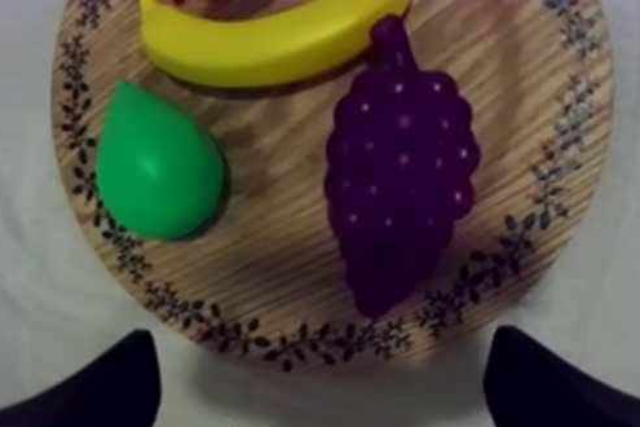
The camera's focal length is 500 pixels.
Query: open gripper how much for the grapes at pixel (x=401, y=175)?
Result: 6.4 cm.
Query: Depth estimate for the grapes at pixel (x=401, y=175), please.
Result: 20.6 cm.
